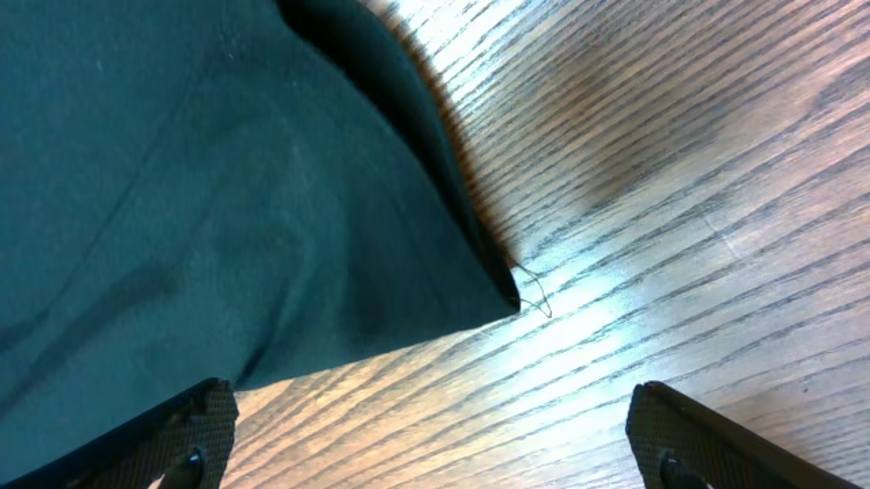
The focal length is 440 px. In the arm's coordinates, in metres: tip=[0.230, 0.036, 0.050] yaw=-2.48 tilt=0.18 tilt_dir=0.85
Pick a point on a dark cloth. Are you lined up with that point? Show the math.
Dark cloth: at (246, 243)
Where the gripper would land: (463, 273)
Offset right in the image: about -0.079 m
Offset up in the image: about 0.002 m
Image right, in the arm's axes = (cos(yaw), sin(yaw)) = (cos(-2.48), sin(-2.48)) = (-0.789, -0.614)
Image up, in the arm's axes = (-sin(yaw), cos(yaw)) = (0.614, -0.789)
Move = offset right * image right + offset up * image up = -0.079 * (-0.789, -0.614) + 0.002 * (0.614, -0.789) = (0.064, 0.047) m
Goal = tip + move = (0.230, 0.036) + (0.064, 0.047) = (0.294, 0.083) m
Length of the move = sqrt(0.064^2 + 0.047^2) = 0.079 m
Lined up (within 0.02 m)? 0.079 >= 0.02, so no
